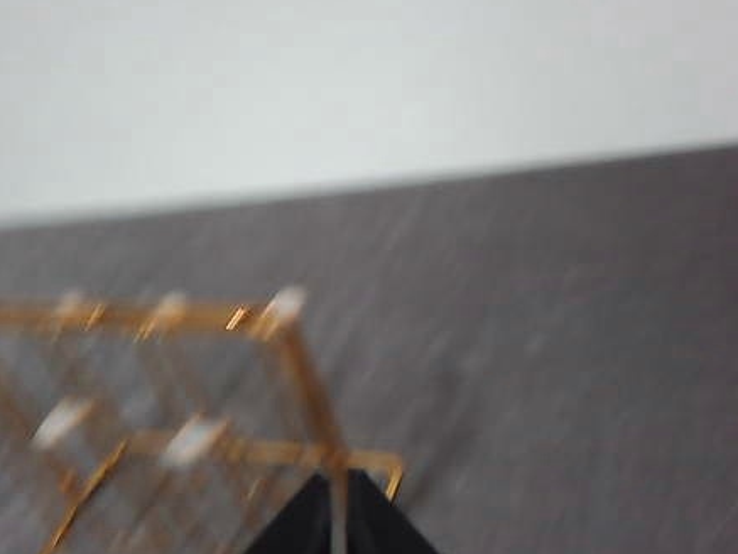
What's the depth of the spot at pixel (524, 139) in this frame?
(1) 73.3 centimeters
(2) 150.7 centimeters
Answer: 1
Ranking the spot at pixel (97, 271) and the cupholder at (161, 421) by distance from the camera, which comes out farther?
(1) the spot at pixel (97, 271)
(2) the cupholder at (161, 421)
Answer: 1
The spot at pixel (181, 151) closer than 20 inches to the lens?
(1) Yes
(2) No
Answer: 2
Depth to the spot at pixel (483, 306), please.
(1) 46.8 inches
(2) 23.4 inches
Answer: 2
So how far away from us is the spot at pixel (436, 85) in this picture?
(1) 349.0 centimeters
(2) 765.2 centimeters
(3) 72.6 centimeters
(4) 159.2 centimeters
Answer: 3
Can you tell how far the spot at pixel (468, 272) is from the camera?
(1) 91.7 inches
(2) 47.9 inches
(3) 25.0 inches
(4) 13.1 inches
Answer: 3
